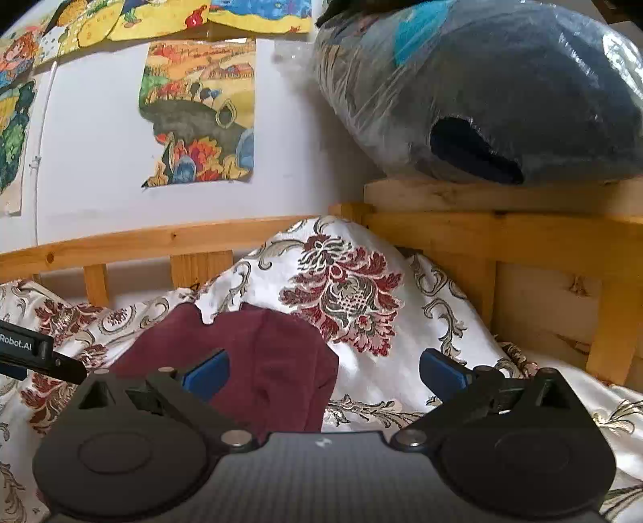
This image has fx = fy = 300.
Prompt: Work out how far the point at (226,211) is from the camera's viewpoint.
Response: 0.584 m

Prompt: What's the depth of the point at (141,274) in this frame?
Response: 0.499 m

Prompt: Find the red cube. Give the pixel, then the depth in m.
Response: I can't spot any red cube.

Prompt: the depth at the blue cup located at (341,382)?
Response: I can't answer that: there isn't a blue cup in the photo.

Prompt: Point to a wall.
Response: (96,153)

